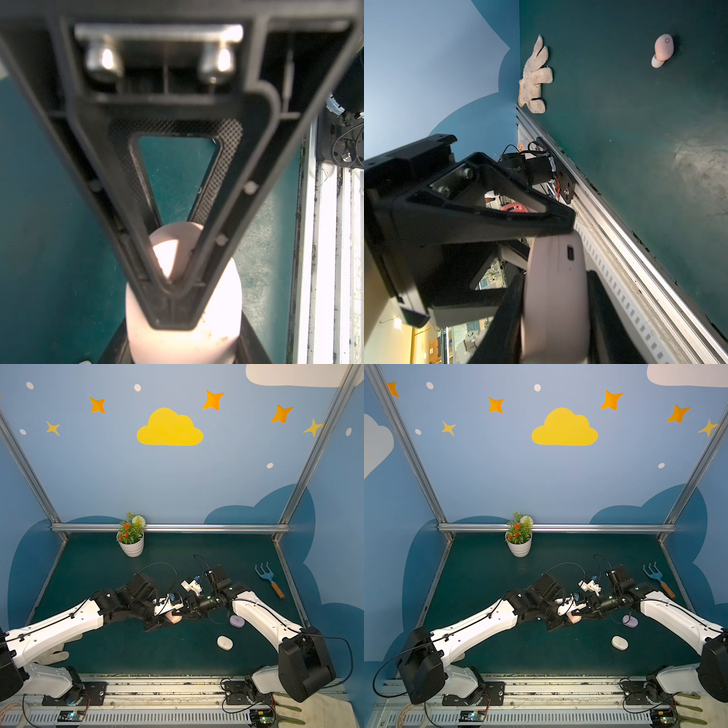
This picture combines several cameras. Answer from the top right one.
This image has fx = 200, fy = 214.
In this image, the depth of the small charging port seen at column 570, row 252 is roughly 0.090 m.
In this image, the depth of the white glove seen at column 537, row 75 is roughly 0.461 m.
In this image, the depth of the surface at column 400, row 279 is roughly 0.115 m.
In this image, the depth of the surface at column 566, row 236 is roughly 0.097 m.
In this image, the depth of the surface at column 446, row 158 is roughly 0.133 m.
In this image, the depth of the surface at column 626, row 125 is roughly 0.265 m.
